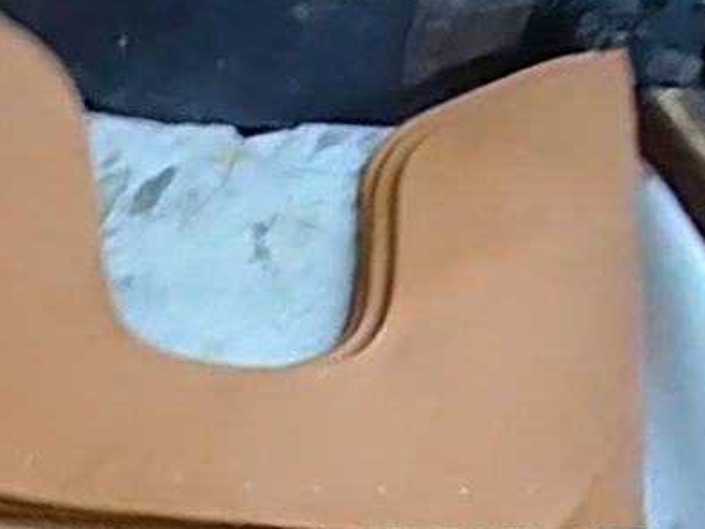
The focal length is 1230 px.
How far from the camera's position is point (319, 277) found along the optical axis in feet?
1.123

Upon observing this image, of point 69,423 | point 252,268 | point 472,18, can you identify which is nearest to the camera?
point 69,423

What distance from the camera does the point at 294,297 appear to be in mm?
338

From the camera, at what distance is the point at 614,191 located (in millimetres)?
344

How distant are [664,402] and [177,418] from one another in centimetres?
13.2

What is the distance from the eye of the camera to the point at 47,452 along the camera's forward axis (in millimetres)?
282

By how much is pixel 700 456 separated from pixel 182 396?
13.8 cm

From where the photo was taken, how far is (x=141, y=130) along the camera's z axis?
0.356 metres

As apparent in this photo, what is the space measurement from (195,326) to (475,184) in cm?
8.5

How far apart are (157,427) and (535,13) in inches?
7.08

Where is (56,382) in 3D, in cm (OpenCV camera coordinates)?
(-7.0, 2.8, 28.7)

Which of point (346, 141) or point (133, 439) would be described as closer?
point (133, 439)

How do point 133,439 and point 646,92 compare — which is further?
point 646,92

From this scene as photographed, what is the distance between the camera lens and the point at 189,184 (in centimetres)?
35.0

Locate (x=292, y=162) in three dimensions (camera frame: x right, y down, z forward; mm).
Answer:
(-18, -29, 359)

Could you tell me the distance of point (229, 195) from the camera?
35.0cm

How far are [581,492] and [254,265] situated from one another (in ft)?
0.342

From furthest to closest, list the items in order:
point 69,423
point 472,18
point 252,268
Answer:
point 472,18 → point 252,268 → point 69,423

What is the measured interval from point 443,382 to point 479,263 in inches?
1.41

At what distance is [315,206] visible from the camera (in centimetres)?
35.3

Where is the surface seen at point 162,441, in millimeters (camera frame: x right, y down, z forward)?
(-45, 43, 291)

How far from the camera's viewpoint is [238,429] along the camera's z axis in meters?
0.298
